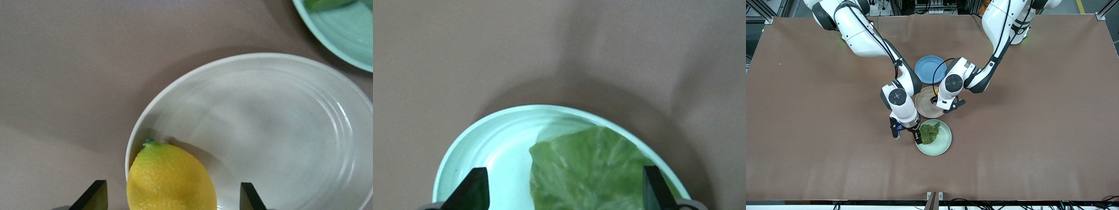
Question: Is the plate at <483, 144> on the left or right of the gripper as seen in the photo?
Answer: Left

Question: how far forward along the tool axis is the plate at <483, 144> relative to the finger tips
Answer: 49 mm

